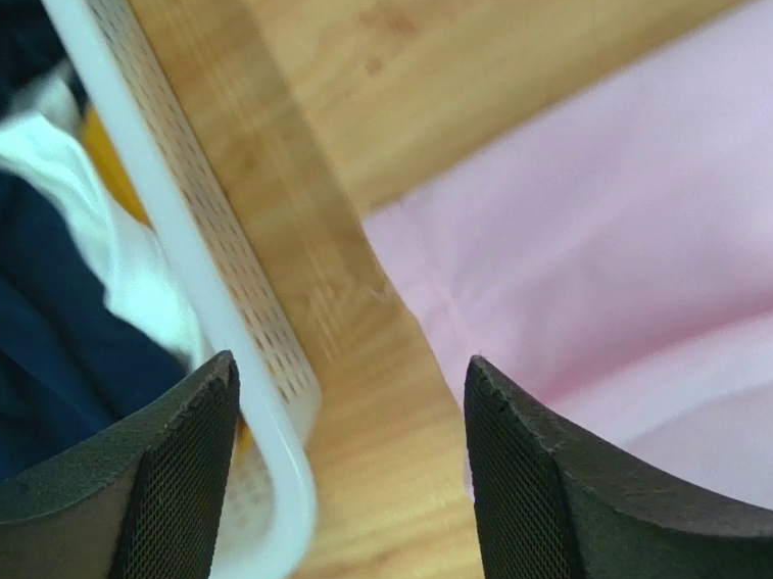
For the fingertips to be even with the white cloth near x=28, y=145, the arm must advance 0.12 meters.
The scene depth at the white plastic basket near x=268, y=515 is 0.22 meters.
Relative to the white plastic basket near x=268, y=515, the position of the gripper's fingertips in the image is higher.
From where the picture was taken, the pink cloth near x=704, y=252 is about 0.25 meters away.
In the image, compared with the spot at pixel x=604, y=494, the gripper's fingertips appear higher.
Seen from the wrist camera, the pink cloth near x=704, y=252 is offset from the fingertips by 0.13 meters right.
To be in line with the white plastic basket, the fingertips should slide 0.03 meters left.
